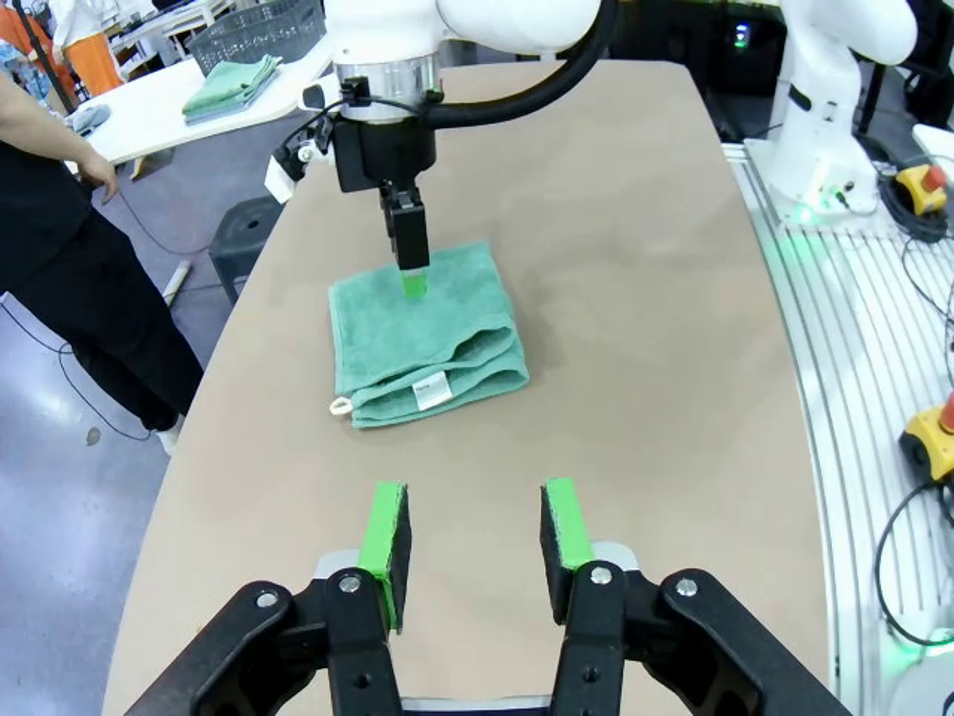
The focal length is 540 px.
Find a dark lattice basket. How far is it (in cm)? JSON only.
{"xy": [275, 23], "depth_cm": 98.1}
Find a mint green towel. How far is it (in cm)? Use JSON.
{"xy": [425, 328], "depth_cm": 50.0}
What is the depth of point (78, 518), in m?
1.479
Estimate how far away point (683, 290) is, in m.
0.514
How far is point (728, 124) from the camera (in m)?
2.085
